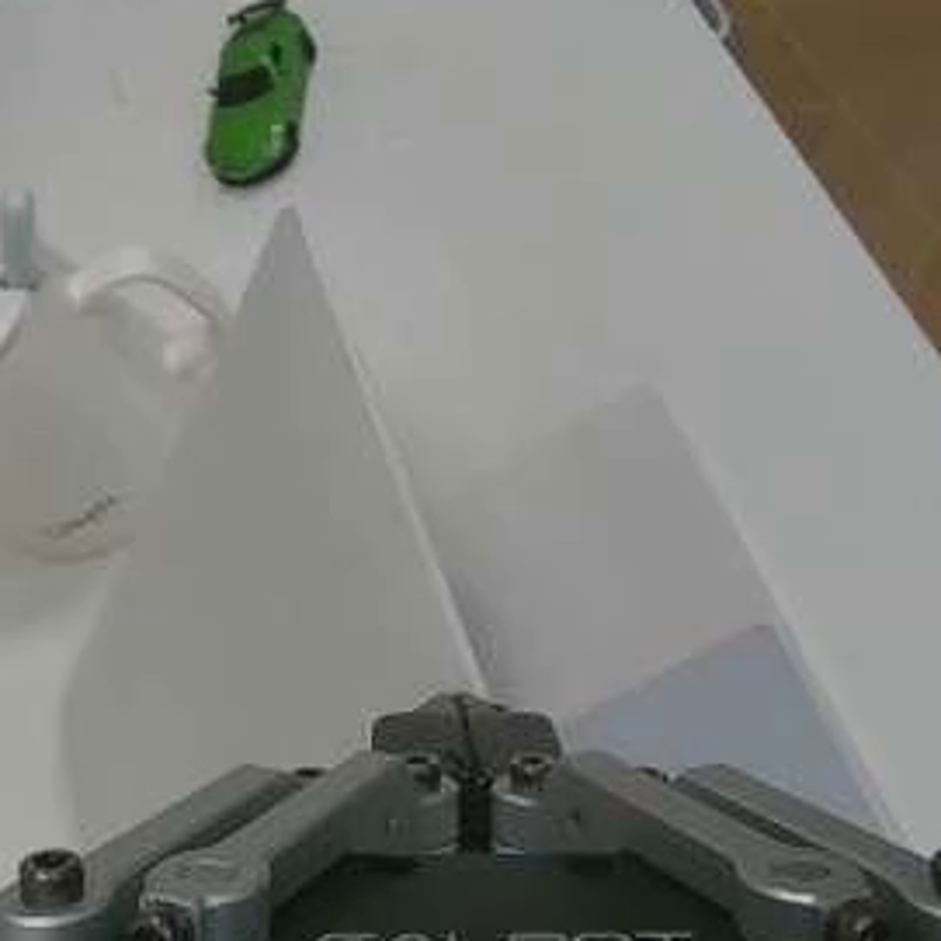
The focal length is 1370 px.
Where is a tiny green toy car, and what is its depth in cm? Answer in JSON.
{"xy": [262, 95], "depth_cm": 53.2}
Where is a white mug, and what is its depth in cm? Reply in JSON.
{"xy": [26, 404], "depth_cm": 42.4}
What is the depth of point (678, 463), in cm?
38.5
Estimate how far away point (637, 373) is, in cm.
40.7
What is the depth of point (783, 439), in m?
0.375
